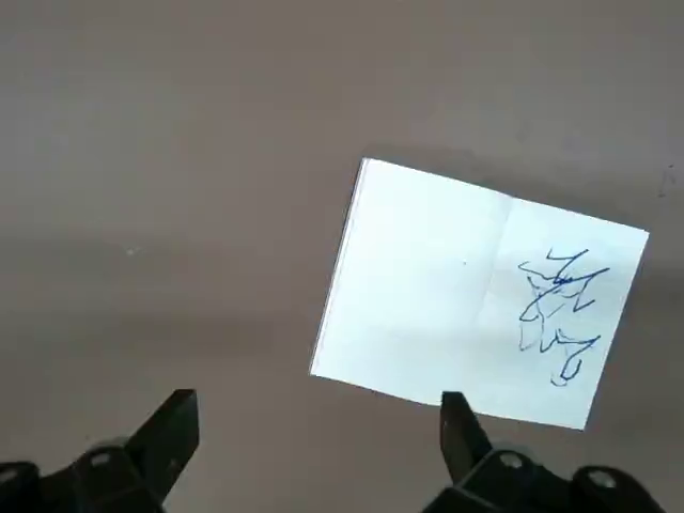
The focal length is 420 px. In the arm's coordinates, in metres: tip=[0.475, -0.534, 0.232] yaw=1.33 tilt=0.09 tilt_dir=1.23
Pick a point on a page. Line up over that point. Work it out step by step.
Page: pixel (423, 232)
Spot straight below the gripper: (317, 282)
Offset right in the image ≈ 0.098 m
Offset up in the image ≈ 0.047 m
Image right, in the arm's axes = (cos(yaw), sin(yaw)) = (cos(1.33), sin(1.33)) = (0.238, 0.971)
Image up, in the arm's axes = (-sin(yaw), cos(yaw)) = (-0.971, 0.238)
Move = offset right × image right + offset up × image up = 0.098 × (0.238, 0.971) + 0.047 × (-0.971, 0.238) = (-0.022, 0.106) m
Goal = tip + move = (0.475, -0.534) + (-0.022, 0.106) = (0.453, -0.428) m
Distance to move = √((-0.022)² + 0.106²) = 0.108 m
Lined up already (within 0.02 m)? 0.108 ≥ 0.02, so no
